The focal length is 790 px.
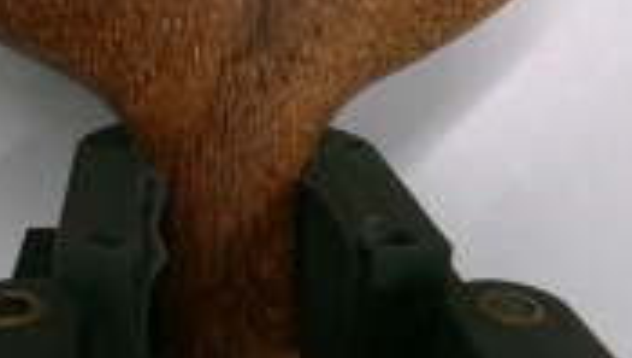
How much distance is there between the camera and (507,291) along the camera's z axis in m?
0.078

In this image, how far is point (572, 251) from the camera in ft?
0.435

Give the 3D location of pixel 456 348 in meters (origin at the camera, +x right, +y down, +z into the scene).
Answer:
(0.012, 0.015, 0.072)

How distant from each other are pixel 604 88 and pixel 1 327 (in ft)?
0.342

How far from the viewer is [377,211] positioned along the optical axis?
0.078 m

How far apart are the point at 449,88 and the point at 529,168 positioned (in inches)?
0.70

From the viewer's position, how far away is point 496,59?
130mm

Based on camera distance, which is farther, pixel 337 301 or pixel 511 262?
pixel 511 262

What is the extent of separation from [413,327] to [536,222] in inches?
2.38

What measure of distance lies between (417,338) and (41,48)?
1.80 inches

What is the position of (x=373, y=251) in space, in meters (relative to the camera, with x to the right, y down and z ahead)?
(0.005, 0.007, 0.073)

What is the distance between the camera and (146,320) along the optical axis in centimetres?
7.3

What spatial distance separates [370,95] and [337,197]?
48 millimetres

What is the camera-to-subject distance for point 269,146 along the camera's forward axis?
0.257ft

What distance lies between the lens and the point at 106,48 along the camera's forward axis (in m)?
0.073

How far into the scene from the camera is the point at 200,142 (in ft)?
0.252

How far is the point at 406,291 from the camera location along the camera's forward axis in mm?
75

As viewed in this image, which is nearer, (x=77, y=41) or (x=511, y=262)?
(x=77, y=41)

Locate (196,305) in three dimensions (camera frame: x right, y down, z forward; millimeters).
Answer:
(-13, 13, 81)

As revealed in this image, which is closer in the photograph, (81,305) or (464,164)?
(81,305)
